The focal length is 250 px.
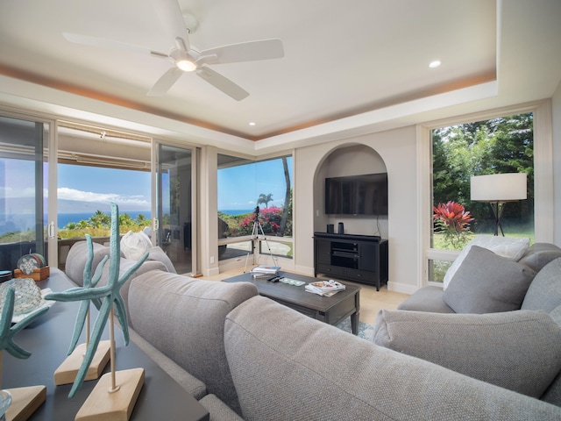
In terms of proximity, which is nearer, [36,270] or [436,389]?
[436,389]

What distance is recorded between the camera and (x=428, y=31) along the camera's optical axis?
2.14 metres

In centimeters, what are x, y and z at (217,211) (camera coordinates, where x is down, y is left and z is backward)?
(3, 130, -511)

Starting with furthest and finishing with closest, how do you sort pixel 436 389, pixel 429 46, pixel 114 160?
pixel 114 160, pixel 429 46, pixel 436 389

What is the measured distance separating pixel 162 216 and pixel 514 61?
4.76 m

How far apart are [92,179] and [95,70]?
3.49 m

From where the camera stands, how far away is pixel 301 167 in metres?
5.03

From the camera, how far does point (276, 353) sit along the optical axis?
0.58 m

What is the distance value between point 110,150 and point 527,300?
663 cm

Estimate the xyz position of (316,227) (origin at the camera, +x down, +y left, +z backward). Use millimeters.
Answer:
(347, -739, -5004)

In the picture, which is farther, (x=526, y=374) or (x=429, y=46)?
(x=429, y=46)

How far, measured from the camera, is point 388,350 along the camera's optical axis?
0.56 m

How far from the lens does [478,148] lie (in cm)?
333

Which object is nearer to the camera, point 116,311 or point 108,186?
point 116,311

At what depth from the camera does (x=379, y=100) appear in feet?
11.5

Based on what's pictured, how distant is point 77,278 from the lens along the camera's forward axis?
2002 millimetres

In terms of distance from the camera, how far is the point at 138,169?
5980 mm

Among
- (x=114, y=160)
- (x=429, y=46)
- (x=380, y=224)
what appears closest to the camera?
(x=429, y=46)

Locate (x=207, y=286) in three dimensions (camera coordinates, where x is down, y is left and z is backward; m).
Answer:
(0.28, 0.27, -0.90)

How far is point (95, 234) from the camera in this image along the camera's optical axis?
5.17 metres

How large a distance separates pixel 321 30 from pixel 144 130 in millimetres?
2980

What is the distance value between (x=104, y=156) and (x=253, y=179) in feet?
10.5

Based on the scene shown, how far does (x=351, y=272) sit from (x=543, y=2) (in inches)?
142
